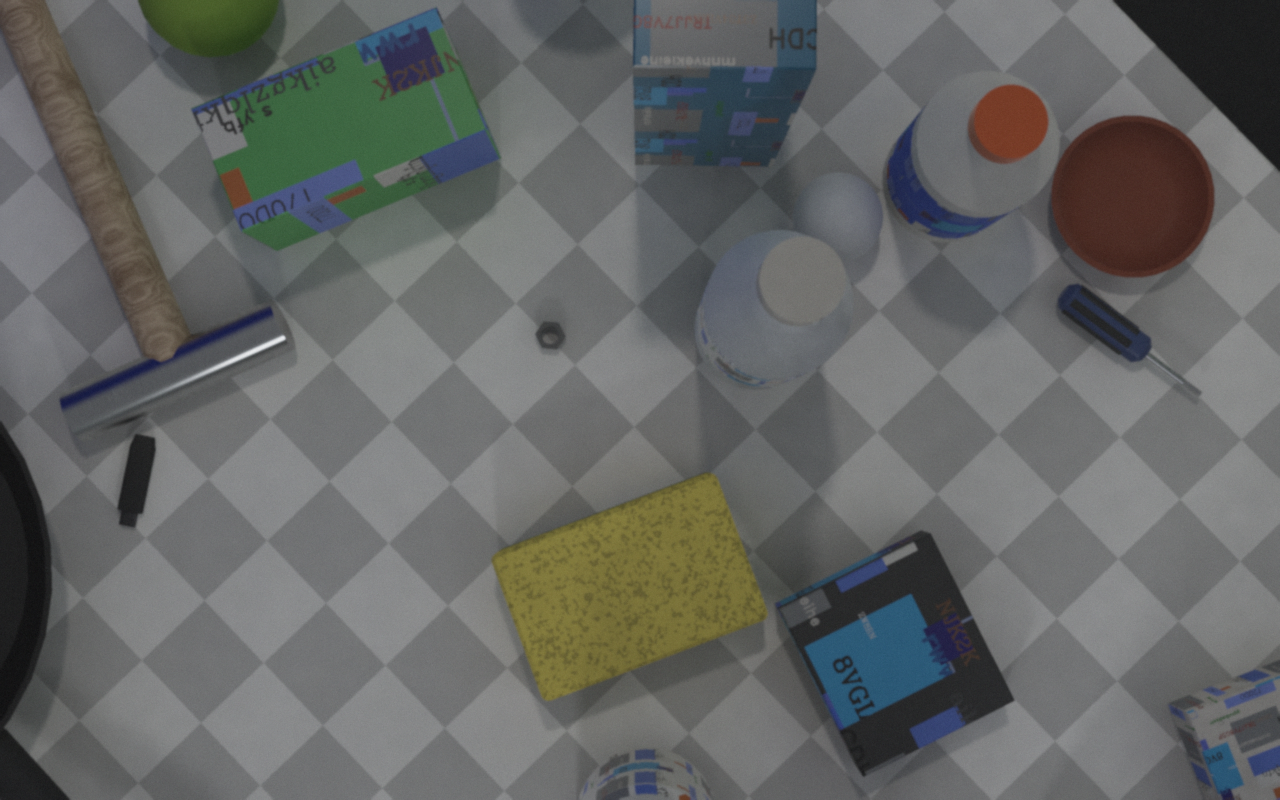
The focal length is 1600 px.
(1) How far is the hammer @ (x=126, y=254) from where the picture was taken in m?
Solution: ~0.762 m
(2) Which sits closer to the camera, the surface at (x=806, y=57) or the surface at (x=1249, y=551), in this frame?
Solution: the surface at (x=806, y=57)
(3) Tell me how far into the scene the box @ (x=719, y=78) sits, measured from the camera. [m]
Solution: ~0.601 m
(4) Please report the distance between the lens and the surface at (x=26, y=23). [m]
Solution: ~0.766 m
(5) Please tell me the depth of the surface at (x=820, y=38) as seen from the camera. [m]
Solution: ~0.791 m
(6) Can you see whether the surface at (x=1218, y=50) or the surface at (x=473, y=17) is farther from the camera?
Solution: the surface at (x=1218, y=50)
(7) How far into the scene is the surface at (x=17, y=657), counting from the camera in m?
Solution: ~0.762 m
